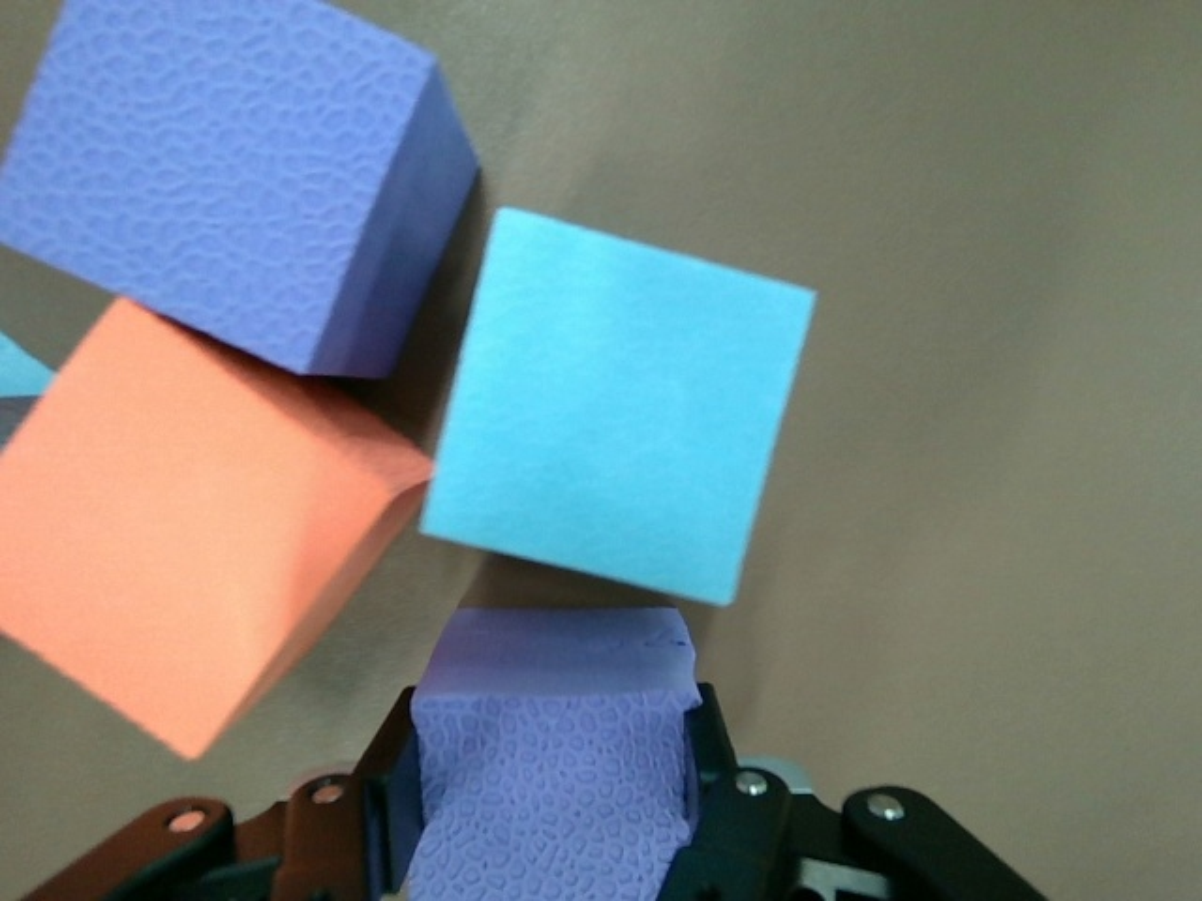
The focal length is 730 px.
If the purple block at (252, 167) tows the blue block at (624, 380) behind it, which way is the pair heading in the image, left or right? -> Left
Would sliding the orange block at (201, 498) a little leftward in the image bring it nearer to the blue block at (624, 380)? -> No
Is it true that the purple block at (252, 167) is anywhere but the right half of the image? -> Yes
